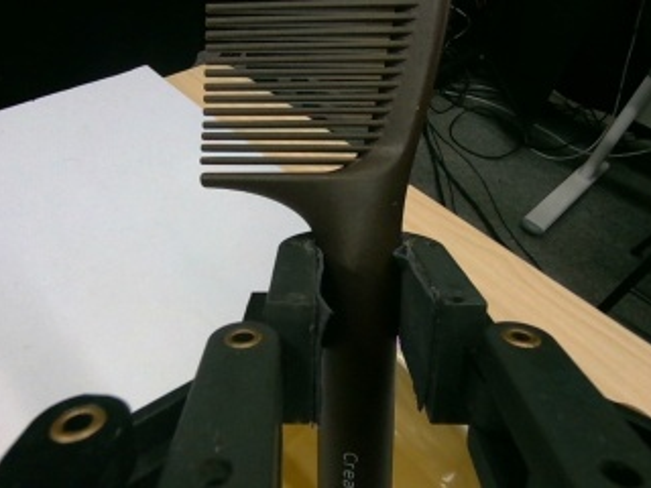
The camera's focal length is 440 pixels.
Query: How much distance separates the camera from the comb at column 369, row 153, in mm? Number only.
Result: 94
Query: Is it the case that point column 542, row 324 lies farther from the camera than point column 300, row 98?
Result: yep
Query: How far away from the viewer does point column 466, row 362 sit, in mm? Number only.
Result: 76
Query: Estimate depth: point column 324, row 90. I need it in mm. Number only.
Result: 94
